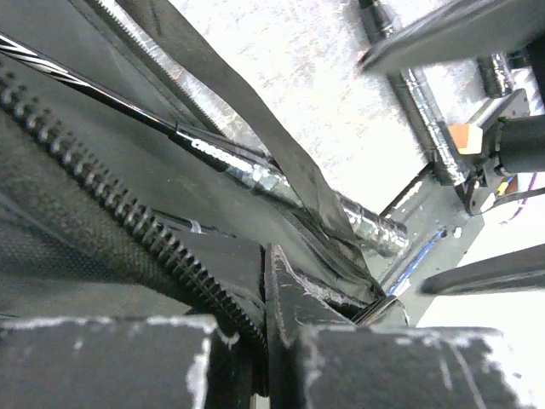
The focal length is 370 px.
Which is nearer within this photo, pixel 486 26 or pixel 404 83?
pixel 486 26

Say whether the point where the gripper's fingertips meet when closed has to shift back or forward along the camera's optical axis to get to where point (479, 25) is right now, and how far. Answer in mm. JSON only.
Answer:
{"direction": "back", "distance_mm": 30}

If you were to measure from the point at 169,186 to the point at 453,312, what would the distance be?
345 millimetres

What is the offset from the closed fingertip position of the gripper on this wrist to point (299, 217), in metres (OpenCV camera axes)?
(0.022, -0.010, 0.098)

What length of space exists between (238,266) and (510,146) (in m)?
0.399

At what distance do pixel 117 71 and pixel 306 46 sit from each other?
13.3 centimetres

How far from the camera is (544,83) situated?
0.148m

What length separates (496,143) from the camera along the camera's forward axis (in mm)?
408

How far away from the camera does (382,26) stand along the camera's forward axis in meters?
0.281

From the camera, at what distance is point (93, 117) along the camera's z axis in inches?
6.96

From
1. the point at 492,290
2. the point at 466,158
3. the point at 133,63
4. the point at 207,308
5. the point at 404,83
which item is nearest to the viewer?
the point at 207,308

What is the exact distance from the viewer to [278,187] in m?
0.226

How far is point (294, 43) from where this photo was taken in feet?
0.827

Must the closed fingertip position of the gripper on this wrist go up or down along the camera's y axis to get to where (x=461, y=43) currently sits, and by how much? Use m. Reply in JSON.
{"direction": "up", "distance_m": 0.076}

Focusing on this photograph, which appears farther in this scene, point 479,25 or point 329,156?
point 329,156

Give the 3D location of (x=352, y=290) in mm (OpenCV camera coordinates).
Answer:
(61, 66, 284)

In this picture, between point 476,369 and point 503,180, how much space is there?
0.492 metres

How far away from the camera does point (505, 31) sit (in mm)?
130

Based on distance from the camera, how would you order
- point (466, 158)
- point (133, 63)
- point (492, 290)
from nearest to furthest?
point (492, 290) < point (133, 63) < point (466, 158)

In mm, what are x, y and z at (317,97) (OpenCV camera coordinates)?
(32, -77, 267)

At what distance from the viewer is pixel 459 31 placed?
0.396 feet

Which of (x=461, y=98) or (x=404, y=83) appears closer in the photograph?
(x=404, y=83)

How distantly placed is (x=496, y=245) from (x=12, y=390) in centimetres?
51.6

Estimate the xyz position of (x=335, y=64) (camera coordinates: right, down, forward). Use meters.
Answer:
(0.048, -0.105, 0.277)

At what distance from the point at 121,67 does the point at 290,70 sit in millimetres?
112

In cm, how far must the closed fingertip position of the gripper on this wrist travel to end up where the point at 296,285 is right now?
5.1

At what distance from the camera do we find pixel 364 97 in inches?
11.71
